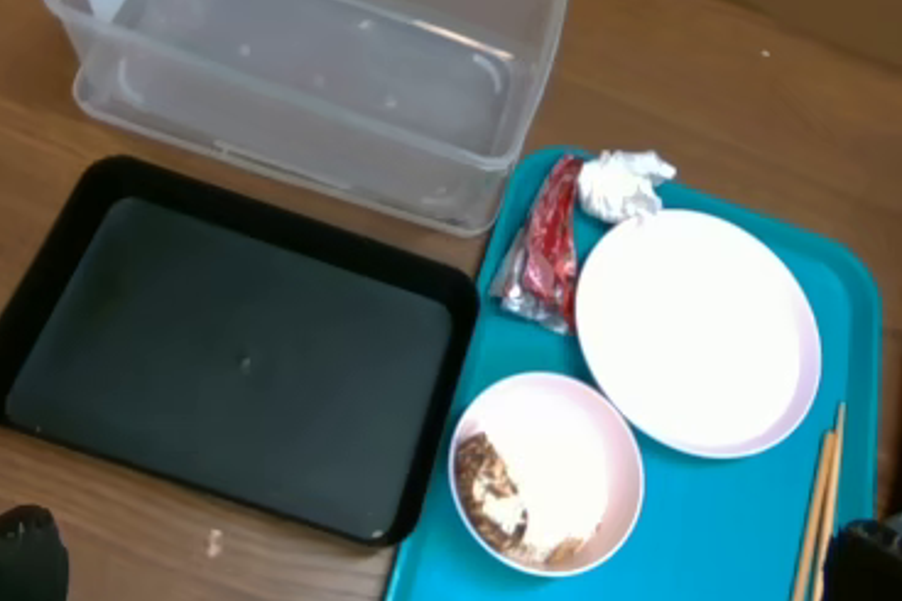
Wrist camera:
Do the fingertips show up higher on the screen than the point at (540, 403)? No
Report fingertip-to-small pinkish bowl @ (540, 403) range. About 42.1 centimeters
